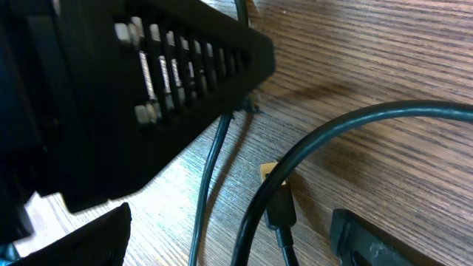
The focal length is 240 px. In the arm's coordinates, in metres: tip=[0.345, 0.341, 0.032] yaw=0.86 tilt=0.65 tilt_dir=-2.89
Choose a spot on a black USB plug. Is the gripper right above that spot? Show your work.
Black USB plug: pixel (279, 213)
Where the gripper would land: (261, 201)
Gap right in the image ≈ 0.008 m
Gap up in the image ≈ -0.005 m
Image right, in the arm's axes = (cos(yaw), sin(yaw)) = (cos(0.86), sin(0.86)) = (0.652, 0.758)
Image up, in the arm's axes = (-sin(yaw), cos(yaw)) = (-0.758, 0.652)
Move = gap right * image right + gap up * image up = 0.008 * (0.652, 0.758) + (-0.005) * (-0.758, 0.652) = (0.009, 0.003) m
Target = tip + move = (0.345, 0.341) + (0.009, 0.003) = (0.354, 0.344) m
Distance to move = sqrt(0.009^2 + 0.003^2) = 0.009 m
Lined up (within 0.02 m)? 0.009 < 0.02, so yes
